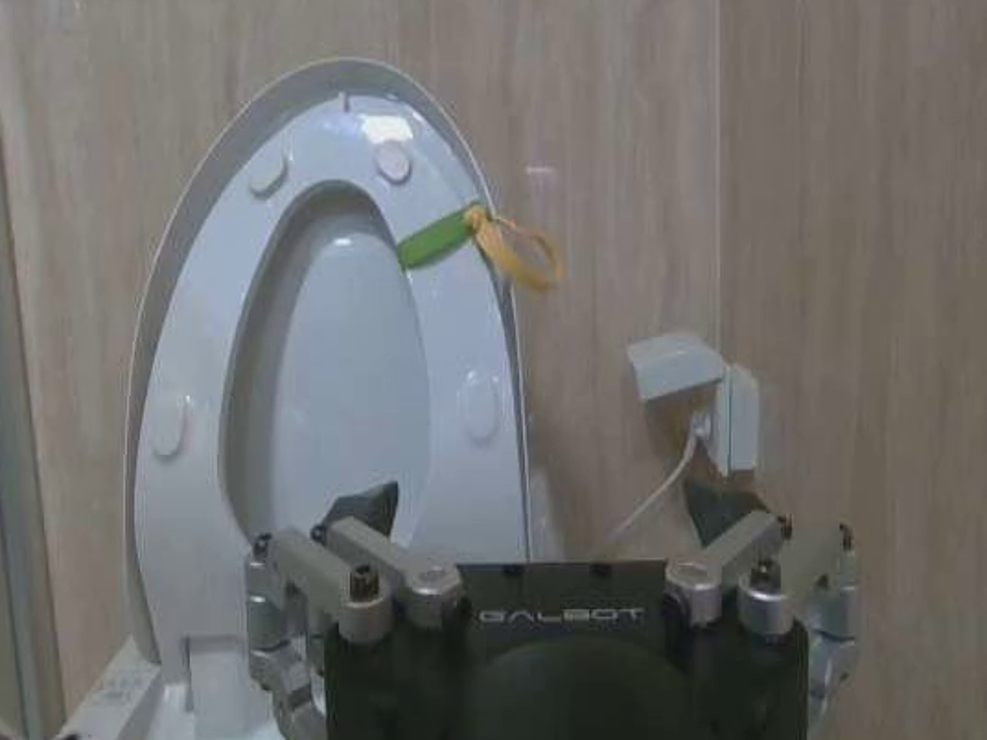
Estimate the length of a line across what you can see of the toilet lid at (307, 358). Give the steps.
True size ≈ 38.9 cm
Edges: (133, 364), (517, 351)
Size in pixels = √((517 − 133)² + (364 − 351)²) = 384 px
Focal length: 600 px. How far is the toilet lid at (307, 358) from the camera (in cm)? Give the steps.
Depth = focal length × true size / size in pixels = 600 × 38.9 / 384 = 60.8 cm
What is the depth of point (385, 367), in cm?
63.8
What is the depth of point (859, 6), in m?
0.526
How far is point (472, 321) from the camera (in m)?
0.581
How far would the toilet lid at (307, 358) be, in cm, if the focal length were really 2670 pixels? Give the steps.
Depth = focal length × true size / size in pixels = 2670 × 38.9 / 384 = 270.5 cm
